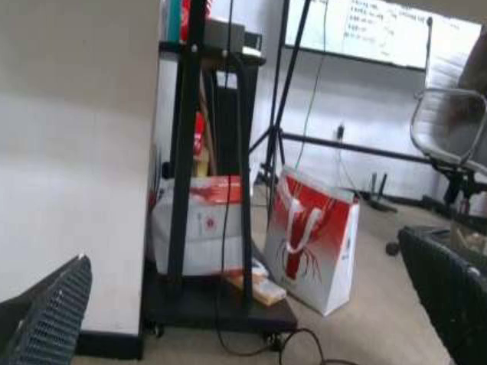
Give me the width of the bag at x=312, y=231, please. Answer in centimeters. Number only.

29.8

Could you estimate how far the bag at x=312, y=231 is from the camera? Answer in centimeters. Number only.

121.7

